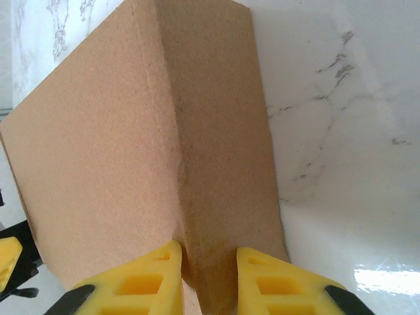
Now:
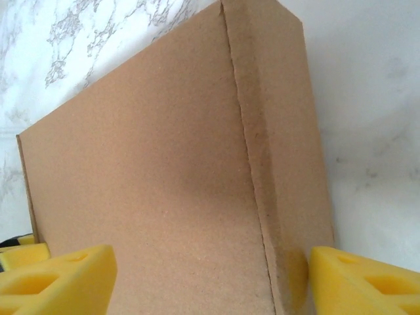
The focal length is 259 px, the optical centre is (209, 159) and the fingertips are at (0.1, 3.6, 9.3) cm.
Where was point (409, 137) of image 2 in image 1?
out of view
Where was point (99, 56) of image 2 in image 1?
[92, 19]
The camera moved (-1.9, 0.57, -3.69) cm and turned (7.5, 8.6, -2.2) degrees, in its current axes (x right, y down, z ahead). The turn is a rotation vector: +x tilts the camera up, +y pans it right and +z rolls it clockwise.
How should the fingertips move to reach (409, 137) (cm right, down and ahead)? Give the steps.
In image 1: out of view, so can't triangulate
Estimated depth ≈ 10.6 cm
Right of the camera = (x - centre x) * depth / focal length = (409 - 209) * 10.6 / 259 = 8.2 cm
Down from the camera = (y - centre y) * depth / focal length = (137 - 159) * 10.6 / 259 = -0.9 cm
From the fingertips = (right, down, depth) - fingertips = (8.2, -0.9, 10.6) - (0.1, 3.6, 9.3) = (8.1, -4.5, 1.3) cm
Between the fingers? no
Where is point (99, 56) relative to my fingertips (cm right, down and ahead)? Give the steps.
In image 1: (92, 19)
Lens distortion: small
Corrected for the turn = (92, 19) rotated by (-7.5, -8.6, 2.2) degrees = (56, 46)
Shift in x = 56 - 99 = -43 px
Pixels from centre = 56 - 209 = -153 px
Depth = (focal length * move right - pixels from centre * move ahead) / shift = (259 * (-1.9) - (-153) * (-3.69)) / (-43) = (-492.1 - 564.57) / (-43) = -1056.67 / (-43) = 24.6 cm
Right of the camera = (x - centre x) * depth / focal length = (99 - 209) * 24.6 / 259 = -10.4 cm
Down from the camera = (y - centre y) * depth / focal length = (56 - 159) * 24.6 / 259 = -9.8 cm
From the fingertips = (right, down, depth) - fingertips = (-10.4, -9.8, 24.6) - (0.1, 3.6, 9.3) = (-10.5, -13.4, 15.3) cm
Between the fingers? no
